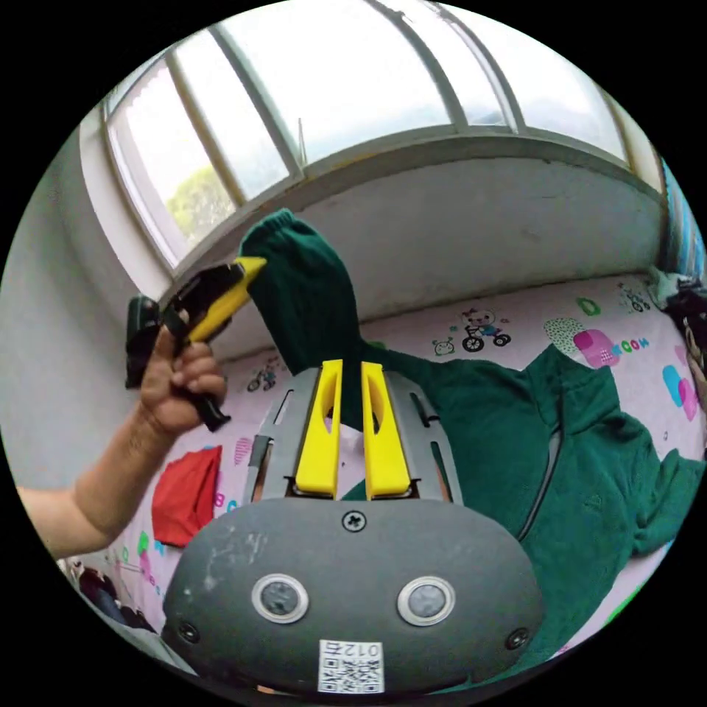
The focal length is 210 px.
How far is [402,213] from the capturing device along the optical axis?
0.429 meters

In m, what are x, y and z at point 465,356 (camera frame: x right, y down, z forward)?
(0.270, -0.009, 0.446)

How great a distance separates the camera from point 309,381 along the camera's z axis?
9.8 cm

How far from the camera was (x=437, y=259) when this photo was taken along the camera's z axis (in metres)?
0.508

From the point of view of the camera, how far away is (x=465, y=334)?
492 mm

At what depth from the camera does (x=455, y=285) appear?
22.00 inches

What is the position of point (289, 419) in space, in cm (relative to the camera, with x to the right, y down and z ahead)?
(-2.5, 2.3, 7.9)

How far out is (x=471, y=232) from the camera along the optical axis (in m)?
0.430

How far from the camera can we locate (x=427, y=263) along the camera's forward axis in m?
0.522

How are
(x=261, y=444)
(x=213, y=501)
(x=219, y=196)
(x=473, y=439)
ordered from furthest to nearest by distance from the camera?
(x=219, y=196), (x=213, y=501), (x=473, y=439), (x=261, y=444)

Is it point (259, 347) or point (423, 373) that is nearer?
point (423, 373)

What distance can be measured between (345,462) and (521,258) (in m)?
0.723

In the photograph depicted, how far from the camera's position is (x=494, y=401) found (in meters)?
0.331

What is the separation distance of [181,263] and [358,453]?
3.461ft

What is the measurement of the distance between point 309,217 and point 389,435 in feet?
1.843

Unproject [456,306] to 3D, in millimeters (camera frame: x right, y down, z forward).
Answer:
(324, -165, 576)

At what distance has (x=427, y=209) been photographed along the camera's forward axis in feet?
1.343

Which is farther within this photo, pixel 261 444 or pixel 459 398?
pixel 459 398

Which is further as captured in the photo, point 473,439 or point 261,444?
point 473,439

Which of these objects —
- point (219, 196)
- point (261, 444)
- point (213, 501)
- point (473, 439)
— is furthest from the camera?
point (219, 196)

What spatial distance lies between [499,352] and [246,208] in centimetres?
88.9

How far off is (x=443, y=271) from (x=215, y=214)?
2.835 feet

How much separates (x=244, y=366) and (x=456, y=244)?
91.0 centimetres
